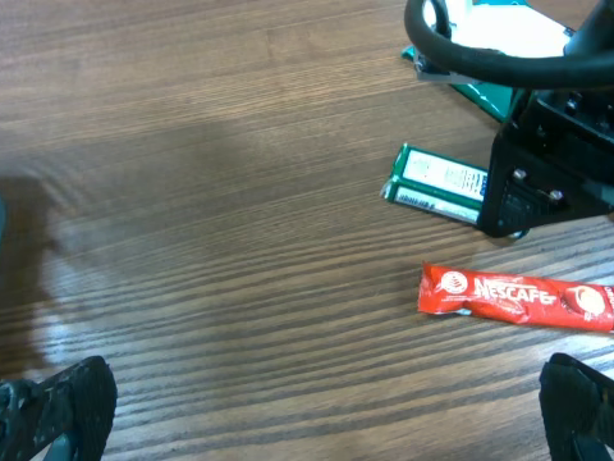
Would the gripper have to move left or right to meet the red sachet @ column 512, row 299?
It's right for the red sachet @ column 512, row 299.

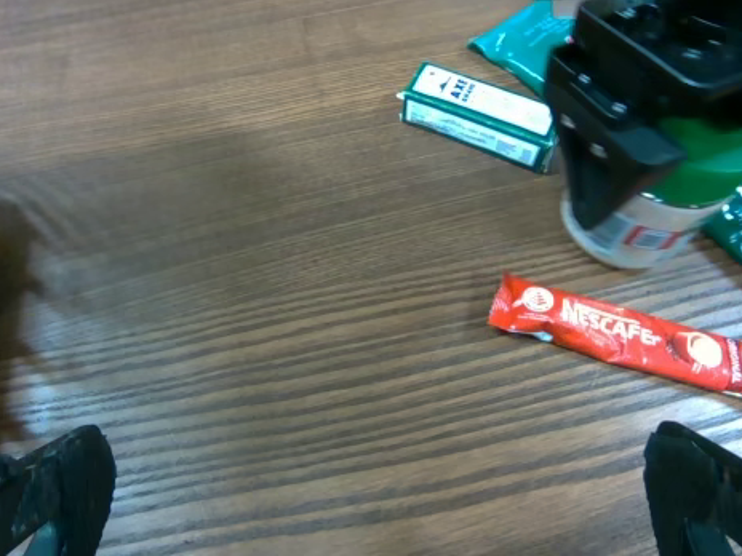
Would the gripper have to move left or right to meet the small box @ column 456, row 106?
It's right for the small box @ column 456, row 106.

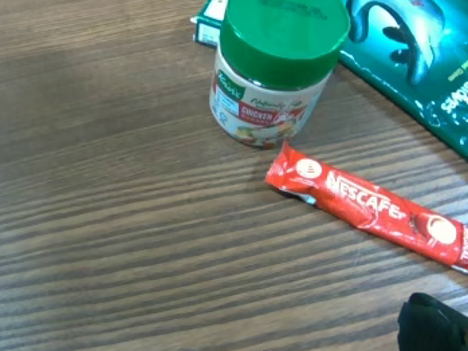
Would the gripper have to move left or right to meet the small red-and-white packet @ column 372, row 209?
It's right for the small red-and-white packet @ column 372, row 209.

